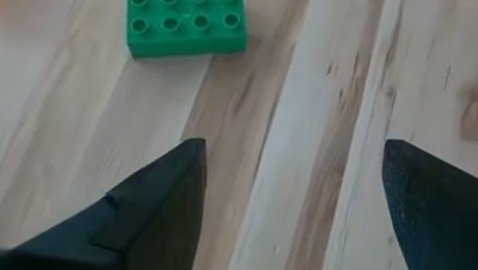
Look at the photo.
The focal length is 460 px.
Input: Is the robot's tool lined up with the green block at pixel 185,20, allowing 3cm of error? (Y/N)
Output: N
